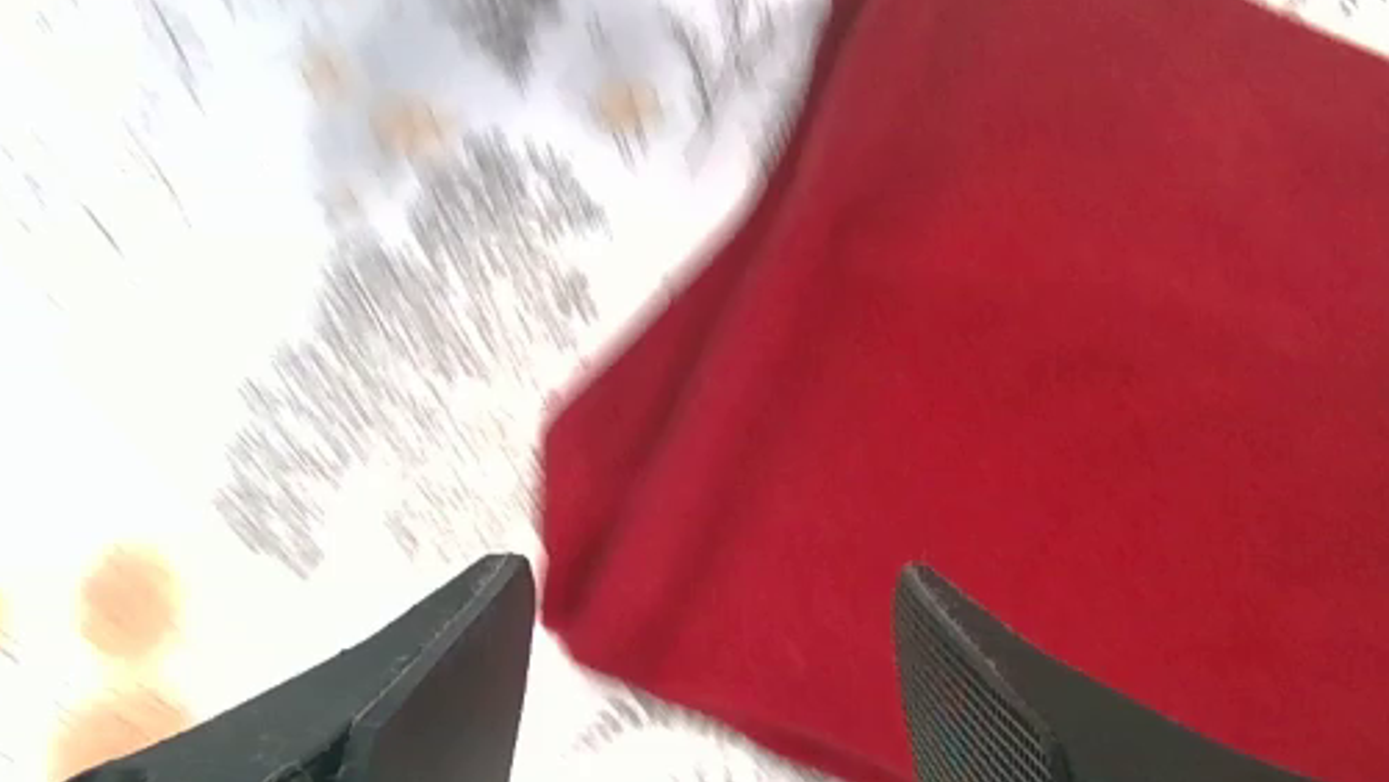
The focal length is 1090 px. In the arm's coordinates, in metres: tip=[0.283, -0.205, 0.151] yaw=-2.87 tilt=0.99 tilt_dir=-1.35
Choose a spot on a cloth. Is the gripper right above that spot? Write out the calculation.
Cloth: pixel (1138, 306)
Where the gripper would land: (668, 581)
Offset right in the image ≈ 0.115 m
Offset up in the image ≈ 0.069 m
Image right, in the arm's axes = (cos(yaw), sin(yaw)) = (cos(-2.87), sin(-2.87)) = (-0.963, -0.268)
Image up, in the arm's axes = (-sin(yaw), cos(yaw)) = (0.268, -0.963)
Move = offset right × image right + offset up × image up = 0.115 × (-0.963, -0.268) + 0.069 × (0.268, -0.963) = (-0.092, -0.097) m
New position = tip + move = (0.283, -0.205) + (-0.092, -0.097) = (0.191, -0.302) m
Length of the move = √((-0.092)² + (-0.097)²) = 0.134 m
Lined up (within 0.02 m)? 0.134 ≥ 0.02, so no
